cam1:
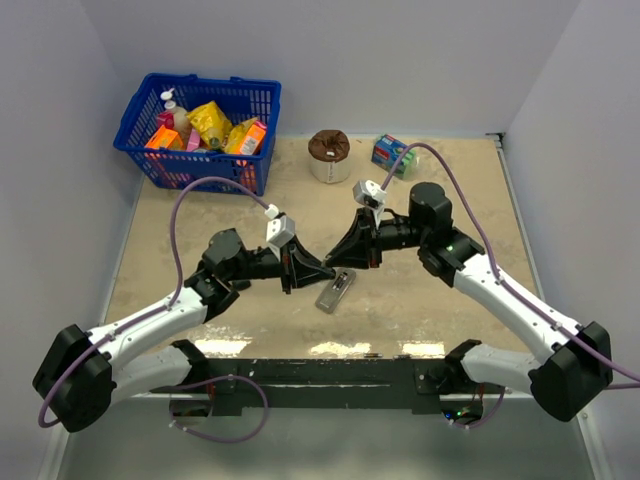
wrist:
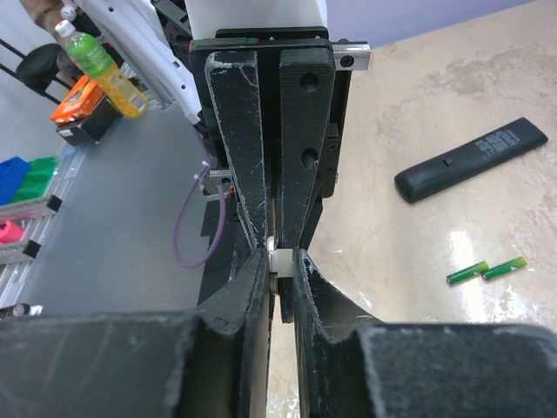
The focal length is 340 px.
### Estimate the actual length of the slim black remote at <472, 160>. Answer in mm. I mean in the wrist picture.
Around 186 mm.

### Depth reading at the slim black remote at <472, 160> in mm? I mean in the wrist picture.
Around 428 mm.

